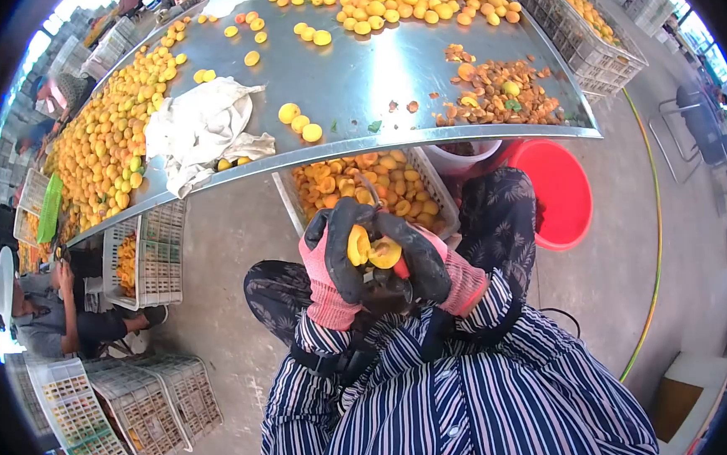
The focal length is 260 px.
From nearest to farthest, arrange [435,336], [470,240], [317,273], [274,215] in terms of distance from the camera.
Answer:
1. [317,273]
2. [435,336]
3. [470,240]
4. [274,215]

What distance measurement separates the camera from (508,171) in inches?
15.52

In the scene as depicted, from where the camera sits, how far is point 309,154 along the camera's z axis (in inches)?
17.18

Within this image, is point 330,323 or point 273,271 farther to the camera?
point 273,271

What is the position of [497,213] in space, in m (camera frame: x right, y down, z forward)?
(0.226, -0.025, 0.391)

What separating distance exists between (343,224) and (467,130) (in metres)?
0.308

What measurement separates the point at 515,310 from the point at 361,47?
64.6 cm

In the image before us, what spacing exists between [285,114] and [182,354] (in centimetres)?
109.9

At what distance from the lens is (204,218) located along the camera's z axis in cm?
94.0

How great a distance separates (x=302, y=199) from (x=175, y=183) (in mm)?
383

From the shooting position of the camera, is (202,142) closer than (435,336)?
No

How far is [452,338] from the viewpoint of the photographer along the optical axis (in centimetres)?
33.2

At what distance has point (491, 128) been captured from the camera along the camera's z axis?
402mm

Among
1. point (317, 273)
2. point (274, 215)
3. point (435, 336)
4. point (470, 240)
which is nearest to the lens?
point (317, 273)

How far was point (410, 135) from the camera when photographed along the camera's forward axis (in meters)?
0.434

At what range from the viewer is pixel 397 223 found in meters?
0.285

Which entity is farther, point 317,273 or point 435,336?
point 435,336

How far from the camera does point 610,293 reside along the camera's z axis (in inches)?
28.98

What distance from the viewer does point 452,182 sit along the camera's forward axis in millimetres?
787

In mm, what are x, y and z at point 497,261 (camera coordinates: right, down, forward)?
(225, 56, 387)

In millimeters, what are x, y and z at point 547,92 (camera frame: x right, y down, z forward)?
(456, -346, 453)

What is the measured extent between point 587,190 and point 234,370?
1.400 meters

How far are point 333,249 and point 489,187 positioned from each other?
0.315 m
